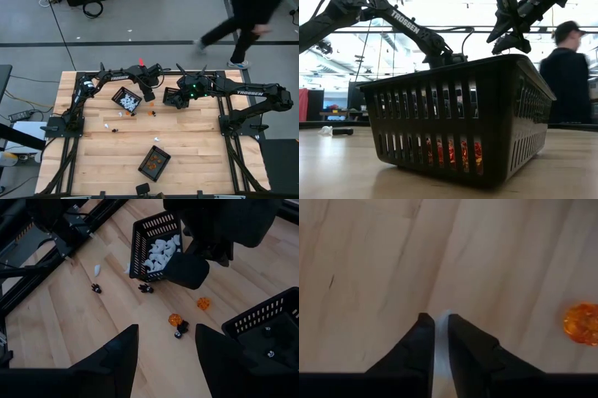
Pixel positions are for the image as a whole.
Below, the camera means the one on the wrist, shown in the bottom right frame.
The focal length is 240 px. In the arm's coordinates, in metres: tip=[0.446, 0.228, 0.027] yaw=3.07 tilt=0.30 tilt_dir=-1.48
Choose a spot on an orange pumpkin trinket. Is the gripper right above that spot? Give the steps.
Orange pumpkin trinket: at (588, 324)
Where the gripper would land: (445, 317)
Offset right in the picture ≈ 0.076 m
Offset up in the picture ≈ -0.004 m
Picture right, in the arm's axes = (cos(yaw), sin(yaw)) = (cos(3.07), sin(3.07)) = (-0.997, 0.072)
Picture up, in the arm's axes = (-sin(yaw), cos(yaw)) = (-0.072, -0.997)
Move = offset right × picture right + offset up × picture up = 0.076 × (-0.997, 0.072) + (-0.004) × (-0.072, -0.997) = (-0.075, 0.009) m
Goal = tip + move = (0.446, 0.228) + (-0.075, 0.009) = (0.371, 0.237) m
Length of the move = √((-0.075)² + 0.009²) = 0.076 m
Lined up (within 0.02 m)? 0.076 ≥ 0.02, so no
